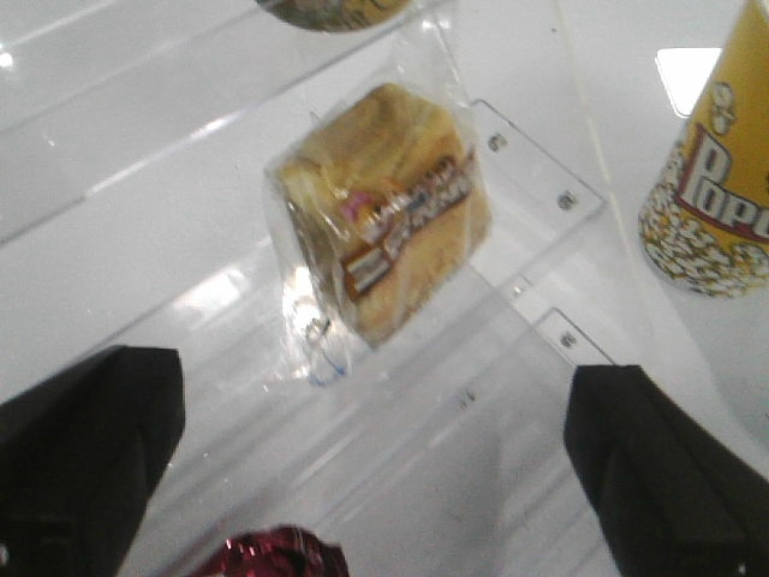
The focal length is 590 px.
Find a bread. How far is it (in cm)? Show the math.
Position in the image: (386, 228)
Endpoints: (312, 268), (458, 137)
Apparent span = √((458 - 312)² + (268 - 137)²) = 196 px
Physical span ≈ 6.4 cm
Depth = focal length · physical span / apparent span = 590 · 6.4 / 196 = 19.3 cm
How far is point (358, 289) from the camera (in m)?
0.190
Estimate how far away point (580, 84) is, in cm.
47.6
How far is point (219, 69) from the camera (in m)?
0.477
